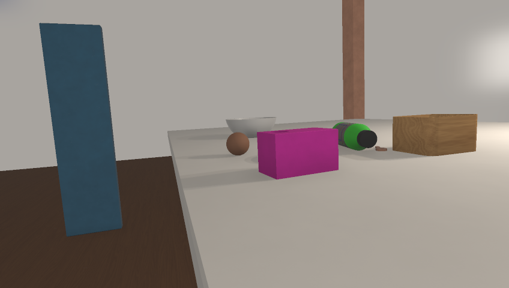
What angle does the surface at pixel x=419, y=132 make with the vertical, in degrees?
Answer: About 0 deg.
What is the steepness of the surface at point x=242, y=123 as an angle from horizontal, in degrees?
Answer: About 72 deg.
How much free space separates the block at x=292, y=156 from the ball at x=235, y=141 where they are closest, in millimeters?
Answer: About 131 millimeters.
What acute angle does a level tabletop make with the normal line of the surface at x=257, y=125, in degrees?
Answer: About 24 deg.
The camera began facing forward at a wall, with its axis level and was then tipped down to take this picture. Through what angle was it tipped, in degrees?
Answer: About 7 deg.
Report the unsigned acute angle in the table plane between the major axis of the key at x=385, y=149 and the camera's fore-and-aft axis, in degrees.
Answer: About 11 deg.
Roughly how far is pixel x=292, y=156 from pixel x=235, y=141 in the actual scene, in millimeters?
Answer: About 186 millimeters.
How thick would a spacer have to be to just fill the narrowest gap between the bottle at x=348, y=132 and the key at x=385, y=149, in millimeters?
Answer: About 11 millimeters.
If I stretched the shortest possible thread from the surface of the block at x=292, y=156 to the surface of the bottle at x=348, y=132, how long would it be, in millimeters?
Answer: About 112 millimeters.
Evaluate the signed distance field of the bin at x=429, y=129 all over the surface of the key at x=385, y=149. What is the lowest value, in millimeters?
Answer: About 9 millimeters.
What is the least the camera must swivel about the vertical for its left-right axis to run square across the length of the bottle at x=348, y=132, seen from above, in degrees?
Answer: About 4 deg.
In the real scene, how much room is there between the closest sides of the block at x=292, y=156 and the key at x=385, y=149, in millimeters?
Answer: About 157 millimeters.
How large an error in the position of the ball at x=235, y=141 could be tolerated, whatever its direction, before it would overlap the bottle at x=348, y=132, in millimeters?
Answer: About 173 millimeters.
